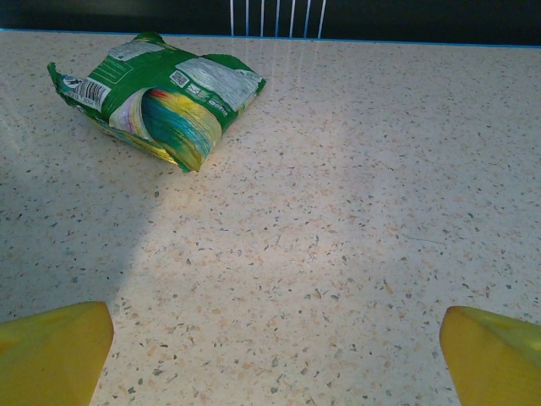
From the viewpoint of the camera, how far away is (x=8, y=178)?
0.721 ft

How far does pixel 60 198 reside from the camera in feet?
0.693

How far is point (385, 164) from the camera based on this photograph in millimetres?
250

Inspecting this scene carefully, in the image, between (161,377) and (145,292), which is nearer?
(161,377)

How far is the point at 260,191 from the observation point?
0.225 m

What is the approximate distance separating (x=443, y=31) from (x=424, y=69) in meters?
0.127

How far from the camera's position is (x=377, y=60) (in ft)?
1.201

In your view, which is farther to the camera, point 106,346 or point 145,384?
point 145,384

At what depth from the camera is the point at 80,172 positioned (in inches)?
8.96

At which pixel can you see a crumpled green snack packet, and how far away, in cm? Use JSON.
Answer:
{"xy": [165, 97], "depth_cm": 23.0}

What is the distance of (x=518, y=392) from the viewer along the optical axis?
0.064 metres

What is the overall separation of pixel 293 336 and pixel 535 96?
358 mm

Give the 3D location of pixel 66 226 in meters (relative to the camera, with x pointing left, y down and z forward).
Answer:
(0.124, 0.014, 0.198)

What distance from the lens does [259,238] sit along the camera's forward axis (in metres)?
0.199

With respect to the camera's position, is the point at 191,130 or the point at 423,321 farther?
the point at 191,130

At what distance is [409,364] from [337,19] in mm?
401

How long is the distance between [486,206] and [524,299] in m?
0.069

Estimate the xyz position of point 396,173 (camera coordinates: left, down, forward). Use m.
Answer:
(-0.094, -0.021, 0.245)
